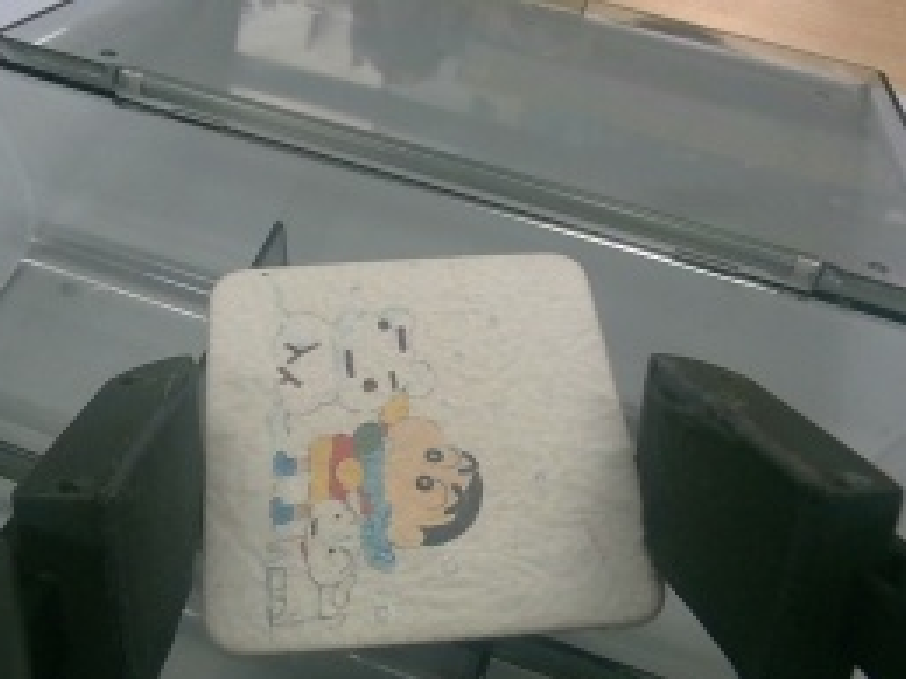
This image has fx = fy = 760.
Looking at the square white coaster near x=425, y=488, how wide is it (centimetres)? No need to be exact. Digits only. 5
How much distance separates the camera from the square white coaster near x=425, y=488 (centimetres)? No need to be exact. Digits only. 9
